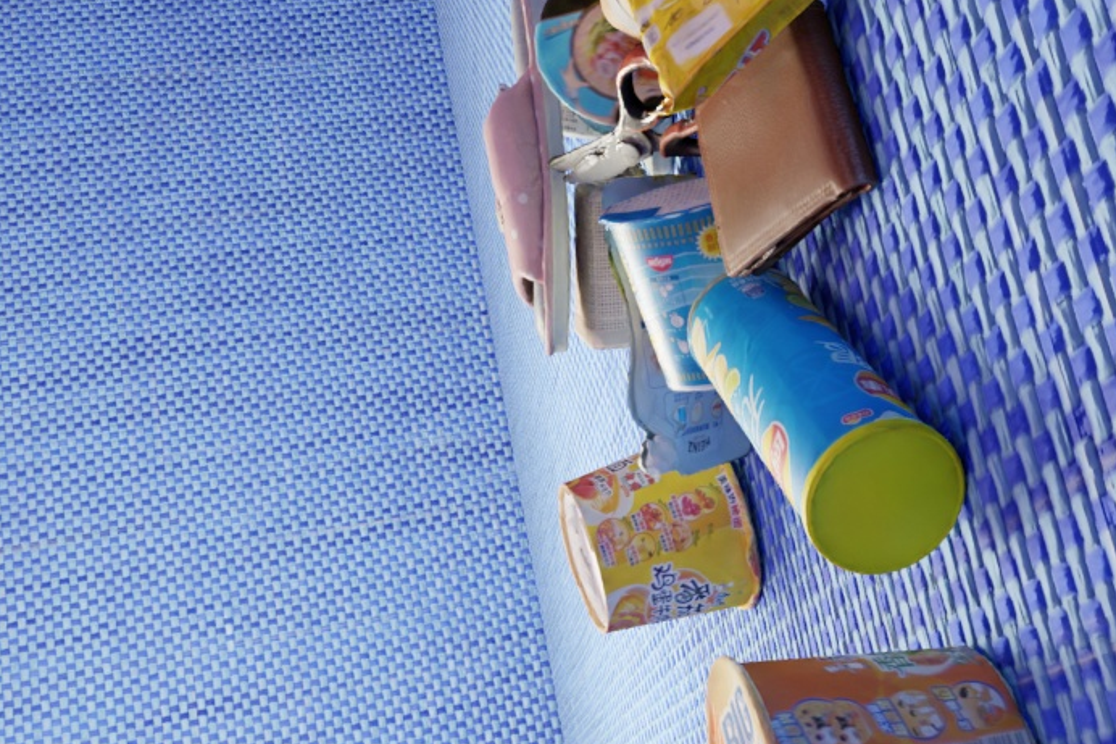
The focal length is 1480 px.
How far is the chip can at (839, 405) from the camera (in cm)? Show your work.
Opposite edges: (696, 300), (936, 548)
Physical span across the line of sight ≈ 16.5 cm
Apparent span = √((936 − 696)² + (548 − 300)²) = 345 px
Depth = focal length × physical span / apparent span = 1480 × 16.5 / 345 = 70.8 cm
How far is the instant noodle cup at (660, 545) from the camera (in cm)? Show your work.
Opposite edges: (563, 544), (757, 544)
Physical span across the line of sight ≈ 13.6 cm
Apparent span = 757 − 563 = 194 px
Depth = focal length × physical span / apparent span = 1480 × 13.6 / 194 = 103.8 cm
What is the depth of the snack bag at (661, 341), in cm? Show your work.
Opposite edges: (644, 176), (692, 473)
Physical span across the line of sight ≈ 18.9 cm
Apparent span = √((692 − 644)² + (473 − 176)²) = 301 px
Depth = focal length × physical span / apparent span = 1480 × 18.9 / 301 = 92.9 cm
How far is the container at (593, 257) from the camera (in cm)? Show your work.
Opposite edges: (623, 176), (587, 346)
Physical span across the line of sight ≈ 12.3 cm
Apparent span = √((623 − 587)² + (346 − 176)²) = 174 px
Depth = focal length × physical span / apparent span = 1480 × 12.3 / 174 = 104.6 cm
